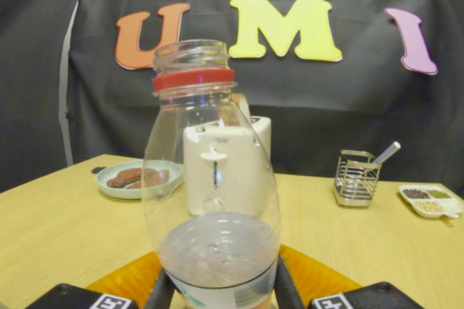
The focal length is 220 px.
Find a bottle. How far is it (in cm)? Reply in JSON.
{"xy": [211, 211], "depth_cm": 8.1}
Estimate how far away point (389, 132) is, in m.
0.509
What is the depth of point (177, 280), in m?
0.093
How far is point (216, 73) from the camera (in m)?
0.077
